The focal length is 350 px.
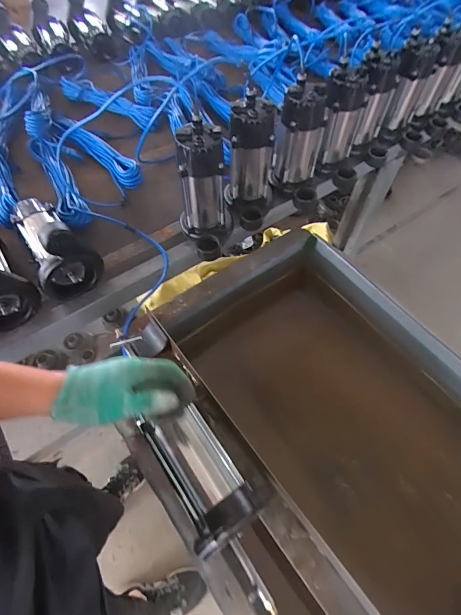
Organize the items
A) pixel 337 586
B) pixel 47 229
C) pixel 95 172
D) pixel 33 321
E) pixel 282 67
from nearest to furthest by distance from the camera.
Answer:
pixel 337 586 → pixel 47 229 → pixel 33 321 → pixel 95 172 → pixel 282 67

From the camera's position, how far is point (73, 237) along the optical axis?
24.57 inches

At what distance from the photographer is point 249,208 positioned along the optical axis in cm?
77.9

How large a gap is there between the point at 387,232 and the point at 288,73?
817 mm

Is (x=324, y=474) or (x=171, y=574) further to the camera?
(x=171, y=574)

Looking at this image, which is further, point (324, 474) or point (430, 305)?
point (430, 305)

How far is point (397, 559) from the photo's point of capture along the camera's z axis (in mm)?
669

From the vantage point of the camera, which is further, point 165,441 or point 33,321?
point 33,321

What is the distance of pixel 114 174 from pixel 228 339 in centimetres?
51.0

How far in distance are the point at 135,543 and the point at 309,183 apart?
1.226 metres

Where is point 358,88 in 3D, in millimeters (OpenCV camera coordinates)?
(275, -469, 746)

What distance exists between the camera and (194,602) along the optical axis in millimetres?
1032

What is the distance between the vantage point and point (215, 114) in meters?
1.020

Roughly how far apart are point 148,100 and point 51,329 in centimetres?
70.2

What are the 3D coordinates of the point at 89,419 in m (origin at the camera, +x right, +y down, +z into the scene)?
(-0.148, 0.118, 0.367)

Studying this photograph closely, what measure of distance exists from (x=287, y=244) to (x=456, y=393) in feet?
1.560

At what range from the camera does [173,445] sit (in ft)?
1.645

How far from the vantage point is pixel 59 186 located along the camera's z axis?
88.6cm

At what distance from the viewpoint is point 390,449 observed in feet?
2.459

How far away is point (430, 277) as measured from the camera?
210.4cm

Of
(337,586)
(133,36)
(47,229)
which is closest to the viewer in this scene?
(337,586)

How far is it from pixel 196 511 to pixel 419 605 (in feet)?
1.629

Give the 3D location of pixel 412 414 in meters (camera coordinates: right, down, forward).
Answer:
(0.394, 0.232, 0.751)
